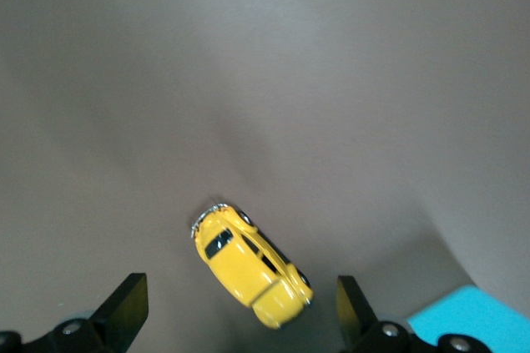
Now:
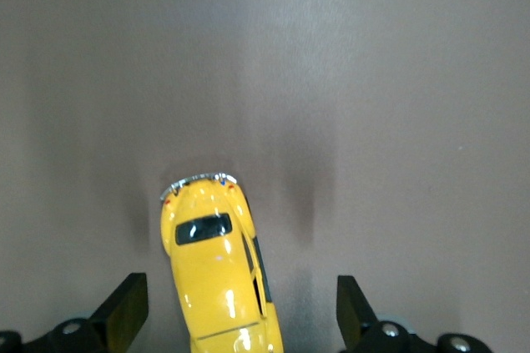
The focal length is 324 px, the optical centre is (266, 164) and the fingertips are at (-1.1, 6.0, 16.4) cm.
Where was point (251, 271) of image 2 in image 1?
[257, 253]
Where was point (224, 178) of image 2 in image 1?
[219, 206]
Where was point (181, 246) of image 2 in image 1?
[211, 259]
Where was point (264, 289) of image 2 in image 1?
[280, 257]
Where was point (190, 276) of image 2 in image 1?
[226, 273]
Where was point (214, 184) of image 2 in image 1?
[215, 213]
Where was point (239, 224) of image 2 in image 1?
[237, 230]
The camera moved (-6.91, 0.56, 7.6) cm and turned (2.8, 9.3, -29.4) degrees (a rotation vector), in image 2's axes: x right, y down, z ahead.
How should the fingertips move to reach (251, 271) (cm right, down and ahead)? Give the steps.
Match in image 1: (257, 253)
Lens distortion: small
With the camera's turn undone = (257, 253) rotated by (-2.8, -9.3, 29.4) degrees = (157, 242)
Shift in x = 157 - 251 = -94 px
Pixels from centre = 157 - 266 = -109 px
Depth = (focal length × move right - pixels from centre × move ahead) / shift = (324 × (-6.91) - (-109) × 7.6) / (-94) = (-2238.84 - (-828.4)) / (-94) = -1410.44 / (-94) = 15.0 cm
Right of the camera = (x - centre x) × depth / focal length = (251 - 266) × 15.0 / 324 = -0.7 cm
Down from the camera = (y - centre y) × depth / focal length = (271 - 164) × 15.0 / 324 = 5.0 cm
From the fingertips = (right, down, depth) - fingertips = (-0.7, 5.0, 15.0) - (-1.1, 6.0, 16.4) = (0.4, -1.0, -1.4) cm
Between the fingers? maybe
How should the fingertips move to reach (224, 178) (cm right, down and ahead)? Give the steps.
Match in image 1: (219, 206)
Lens distortion: small
With the camera's turn undone = (219, 206) rotated by (-2.8, -9.3, 29.4) degrees = (146, 180)
Shift in x = 146 - 224 = -78 px
Pixels from centre = 146 - 266 = -120 px
Depth = (focal length × move right - pixels from centre × move ahead) / shift = (324 × (-6.91) - (-120) × 7.6) / (-78) = (-2238.84 - (-912)) / (-78) = -1326.84 / (-78) = 17.0 cm
Right of the camera = (x - centre x) × depth / focal length = (224 - 266) × 17.0 / 324 = -2.2 cm
Down from the camera = (y - centre y) × depth / focal length = (178 - 164) × 17.0 / 324 = 0.7 cm
From the fingertips = (right, down, depth) - fingertips = (-2.2, 0.7, 17.0) - (-1.1, 6.0, 16.4) = (-1.1, -5.3, 0.6) cm
Between the fingers? no
